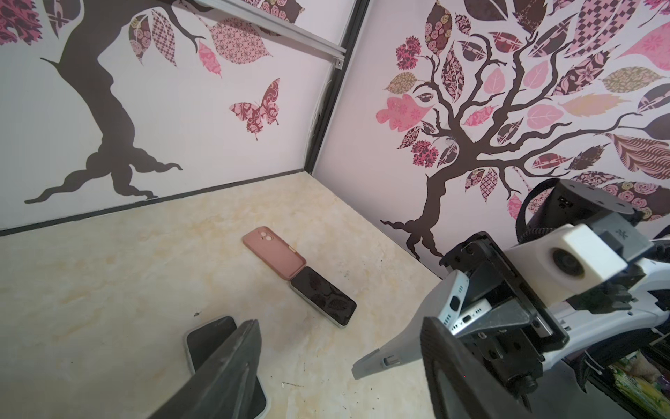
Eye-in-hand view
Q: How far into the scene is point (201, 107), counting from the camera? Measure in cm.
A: Roughly 57.7 cm
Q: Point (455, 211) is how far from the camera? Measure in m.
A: Roughly 0.737 m
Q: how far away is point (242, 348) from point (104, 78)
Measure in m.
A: Roughly 0.574 m
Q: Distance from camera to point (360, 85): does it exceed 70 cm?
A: Yep
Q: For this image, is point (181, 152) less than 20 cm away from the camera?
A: Nope
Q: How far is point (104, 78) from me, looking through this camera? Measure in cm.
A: Roughly 41.9 cm
